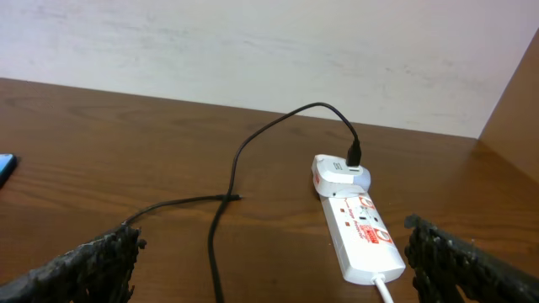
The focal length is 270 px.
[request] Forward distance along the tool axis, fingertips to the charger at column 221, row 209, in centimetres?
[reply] 19.8
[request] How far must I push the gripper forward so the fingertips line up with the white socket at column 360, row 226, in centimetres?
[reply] 16.7
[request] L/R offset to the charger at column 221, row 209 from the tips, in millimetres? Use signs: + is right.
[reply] -57
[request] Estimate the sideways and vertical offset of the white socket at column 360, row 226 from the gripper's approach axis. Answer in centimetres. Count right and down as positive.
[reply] (10.2, 13.0)
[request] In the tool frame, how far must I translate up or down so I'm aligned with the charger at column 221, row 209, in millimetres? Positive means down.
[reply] 131
